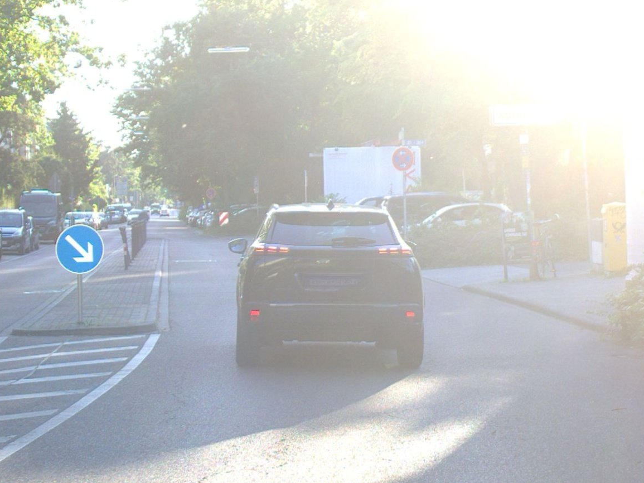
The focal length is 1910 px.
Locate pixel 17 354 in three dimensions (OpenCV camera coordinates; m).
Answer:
(-3.09, 1.14, 19.42)

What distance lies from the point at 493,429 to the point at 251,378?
160 inches

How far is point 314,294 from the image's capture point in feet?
55.7

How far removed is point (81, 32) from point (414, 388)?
23911mm

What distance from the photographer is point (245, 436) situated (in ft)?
41.8

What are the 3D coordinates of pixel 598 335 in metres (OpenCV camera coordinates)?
(3.28, 1.11, 22.66)

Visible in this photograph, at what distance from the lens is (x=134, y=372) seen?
1722 centimetres

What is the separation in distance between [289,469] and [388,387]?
506cm

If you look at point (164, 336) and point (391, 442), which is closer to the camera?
point (391, 442)

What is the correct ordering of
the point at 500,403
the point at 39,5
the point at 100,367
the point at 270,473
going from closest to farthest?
the point at 270,473
the point at 500,403
the point at 100,367
the point at 39,5

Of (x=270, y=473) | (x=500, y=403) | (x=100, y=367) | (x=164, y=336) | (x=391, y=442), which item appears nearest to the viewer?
(x=270, y=473)

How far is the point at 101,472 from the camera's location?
10991 mm

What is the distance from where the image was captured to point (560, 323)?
24.9 metres

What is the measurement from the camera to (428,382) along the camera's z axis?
54.7 ft

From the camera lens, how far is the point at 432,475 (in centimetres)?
1104

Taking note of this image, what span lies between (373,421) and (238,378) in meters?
3.40

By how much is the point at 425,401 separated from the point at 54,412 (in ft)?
9.52

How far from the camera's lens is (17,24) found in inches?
1488

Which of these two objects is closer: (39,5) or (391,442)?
(391,442)

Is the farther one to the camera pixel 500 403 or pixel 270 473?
pixel 500 403

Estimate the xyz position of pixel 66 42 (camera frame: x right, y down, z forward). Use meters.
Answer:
(-5.12, -3.96, 38.24)

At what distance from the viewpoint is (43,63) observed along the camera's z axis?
1626 inches

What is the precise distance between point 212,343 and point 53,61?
847 inches
